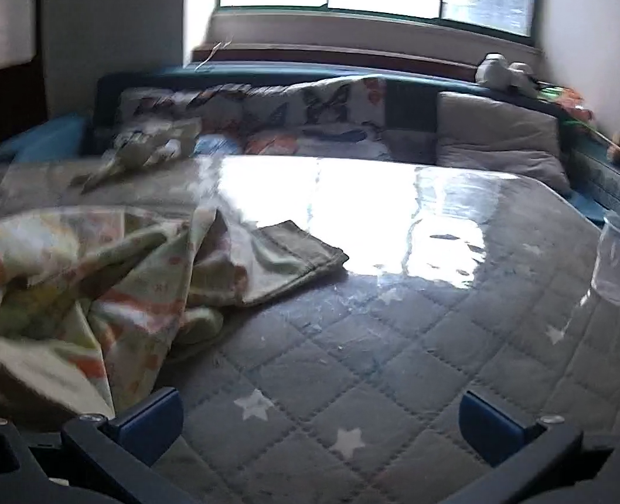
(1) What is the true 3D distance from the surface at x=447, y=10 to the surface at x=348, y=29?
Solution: Straight-line distance, the surface at x=447, y=10 to the surface at x=348, y=29: 0.70 meters.
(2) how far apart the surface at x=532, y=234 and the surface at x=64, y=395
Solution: The distance from the surface at x=532, y=234 to the surface at x=64, y=395 is 0.52 meters.
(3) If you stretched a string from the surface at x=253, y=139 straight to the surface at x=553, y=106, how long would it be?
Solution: Going straight from the surface at x=253, y=139 to the surface at x=553, y=106 covers 1.48 meters.
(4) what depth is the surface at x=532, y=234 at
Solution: Seen from the camera, the surface at x=532, y=234 lies at a depth of 0.50 meters.
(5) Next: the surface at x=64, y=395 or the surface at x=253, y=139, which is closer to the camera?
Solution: Of the surface at x=64, y=395 and the surface at x=253, y=139, the lower depth value goes to the surface at x=64, y=395.
